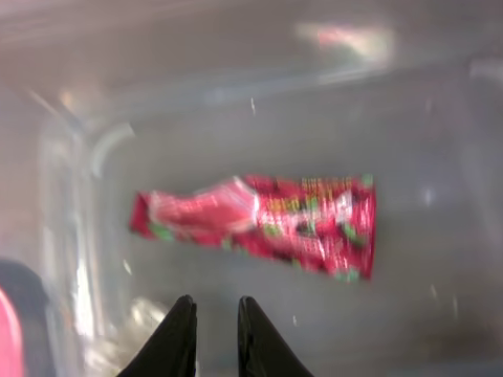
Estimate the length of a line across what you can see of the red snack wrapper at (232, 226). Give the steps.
True size ≈ 13.8 cm
Edge pixels: (130, 226), (374, 228)
Apparent size = sqrt((374 - 130)^2 + (228 - 226)^2) = 244 px
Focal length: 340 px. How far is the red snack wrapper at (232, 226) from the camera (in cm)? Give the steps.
Distance from the camera = focal length * true size / apparent size = 340 * 13.8 / 244 = 19.2 cm
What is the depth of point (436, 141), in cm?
19.8
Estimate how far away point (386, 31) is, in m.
0.211
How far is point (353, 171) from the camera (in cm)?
19.9
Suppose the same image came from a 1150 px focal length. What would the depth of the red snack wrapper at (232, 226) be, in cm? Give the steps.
Distance from the camera = focal length * true size / apparent size = 1150 * 13.8 / 244 = 65.0 cm
